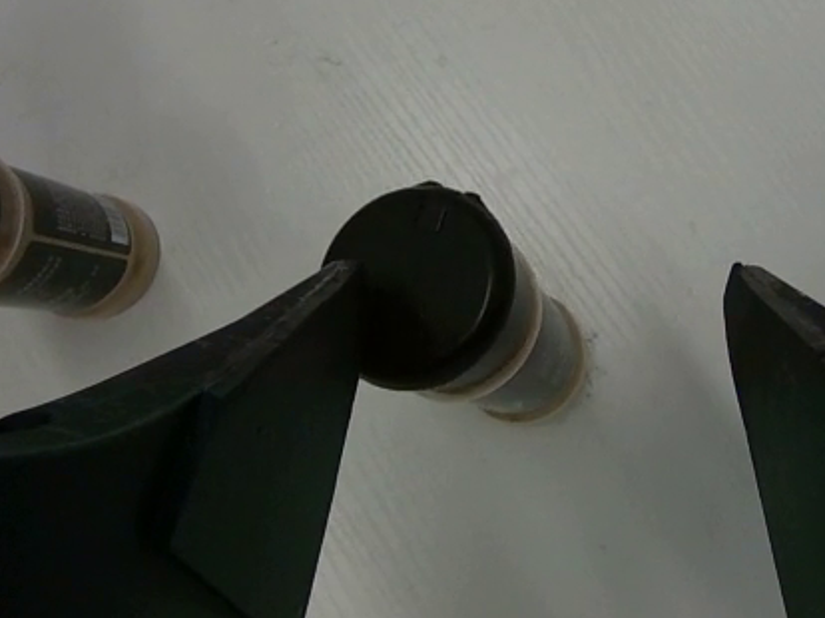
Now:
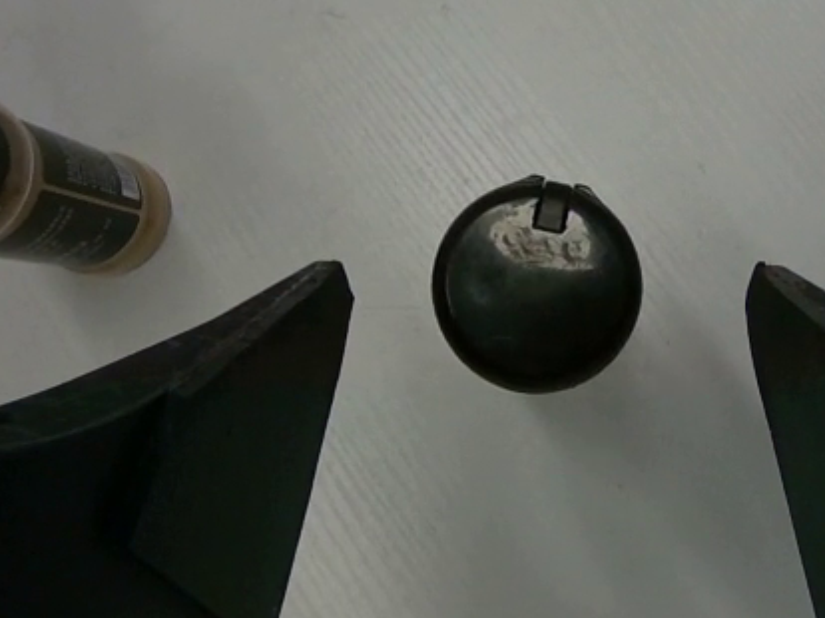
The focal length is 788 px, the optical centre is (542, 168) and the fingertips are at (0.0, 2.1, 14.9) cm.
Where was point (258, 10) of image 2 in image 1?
[255, 55]
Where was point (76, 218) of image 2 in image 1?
[64, 266]
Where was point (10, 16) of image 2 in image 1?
[6, 53]
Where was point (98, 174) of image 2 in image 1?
[88, 221]
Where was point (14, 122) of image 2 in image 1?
[5, 171]
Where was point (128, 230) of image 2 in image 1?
[116, 275]
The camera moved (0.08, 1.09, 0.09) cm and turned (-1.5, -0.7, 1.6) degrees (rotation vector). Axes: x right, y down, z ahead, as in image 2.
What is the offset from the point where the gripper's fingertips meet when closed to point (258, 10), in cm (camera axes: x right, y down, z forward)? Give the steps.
In image 1: (255, 55)
Lens distortion: small
Without the rotation = (255, 55) rotated by (1.5, 0.7, -1.6) degrees = (261, 42)
Parallax in y = 42 - 10 = 32 px
Pixels from centre = 42 - 168 = -126 px
Depth = (focal length · move down - pixels from centre · move ahead) / parallax = (788 · 1.09 - (-126) · 0.09) / 32 = (858.92 - (-11.34)) / 32 = 870.26 / 32 = 27.2 cm
Right of the camera = (x - centre x) · depth / focal length = (258 - 542) · 27.2 / 788 = -9.8 cm
Down from the camera = (y - centre y) · depth / focal length = (10 - 168) · 27.2 / 788 = -5.5 cm
Offset = (right, down, depth) - fingertips = (-9.8, -5.5, 27.2) - (0.0, 2.1, 14.9) = (-9.8, -7.6, 12.3) cm
If I closed now, would that point be between the fingertips? no
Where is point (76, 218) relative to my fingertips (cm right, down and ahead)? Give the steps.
In image 1: (64, 266)
Lens distortion: small
Without the rotation = (64, 266) rotated by (1.5, 0.7, -1.6) degrees = (81, 258)
Parallax in y = 258 - 218 = 40 px
Pixels from centre = 258 - 168 = 90 px
Depth = (focal length · move down - pixels from centre · move ahead) / parallax = (788 · 1.09 - 90 · 0.09) / 40 = (858.92 - 8.1) / 40 = 850.82 / 40 = 21.3 cm
Right of the camera ≈ -12.8 cm
Down from the camera ≈ 1.4 cm
Offset = (right, down, depth) - fingertips = (-12.8, 1.4, 21.3) - (0.0, 2.1, 14.9) = (-12.8, -0.7, 6.4) cm
If I closed now, would that point be between the fingertips? no
